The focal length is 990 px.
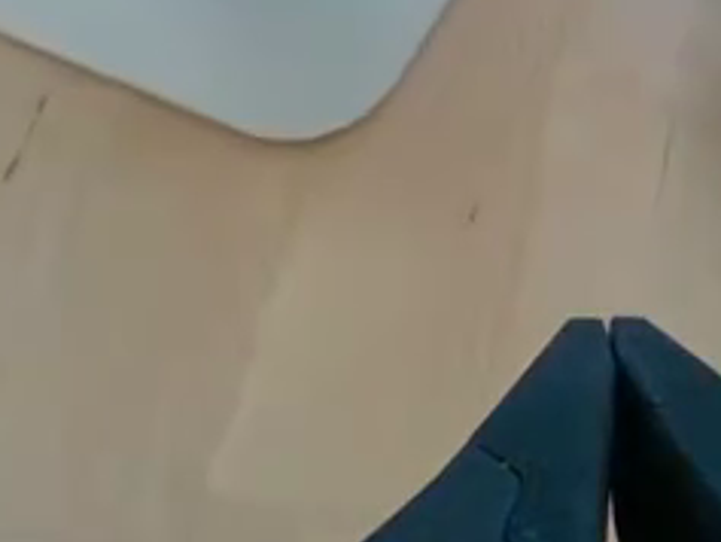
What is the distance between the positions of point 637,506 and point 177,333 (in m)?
0.13

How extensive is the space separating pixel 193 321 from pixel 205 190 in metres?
0.03

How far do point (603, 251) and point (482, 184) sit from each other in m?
0.03

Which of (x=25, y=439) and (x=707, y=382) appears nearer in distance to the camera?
(x=707, y=382)

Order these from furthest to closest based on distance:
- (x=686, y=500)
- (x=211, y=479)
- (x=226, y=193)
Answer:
(x=226, y=193), (x=211, y=479), (x=686, y=500)

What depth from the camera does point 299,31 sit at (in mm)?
186

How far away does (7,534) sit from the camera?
0.19m

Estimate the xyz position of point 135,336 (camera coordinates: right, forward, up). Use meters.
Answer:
(-0.043, 0.204, -0.012)

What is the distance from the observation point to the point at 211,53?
0.19 metres

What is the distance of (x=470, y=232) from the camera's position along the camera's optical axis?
20.4 cm

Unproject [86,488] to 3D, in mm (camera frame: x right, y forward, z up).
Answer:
(-49, 192, -39)

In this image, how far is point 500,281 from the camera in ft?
0.65

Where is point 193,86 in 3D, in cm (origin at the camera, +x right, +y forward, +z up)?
(-3.4, 21.0, 3.9)

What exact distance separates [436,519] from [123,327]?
0.15m

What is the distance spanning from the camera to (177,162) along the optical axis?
22.1 cm

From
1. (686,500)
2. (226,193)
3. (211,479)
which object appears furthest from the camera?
(226,193)

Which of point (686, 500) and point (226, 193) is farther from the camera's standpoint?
point (226, 193)

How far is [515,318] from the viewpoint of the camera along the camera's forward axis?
19.4cm

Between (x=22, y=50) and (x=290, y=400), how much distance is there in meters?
0.11

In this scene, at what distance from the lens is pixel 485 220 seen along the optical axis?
205 millimetres

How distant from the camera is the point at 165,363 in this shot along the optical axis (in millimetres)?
201

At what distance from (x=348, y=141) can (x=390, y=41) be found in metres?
0.02
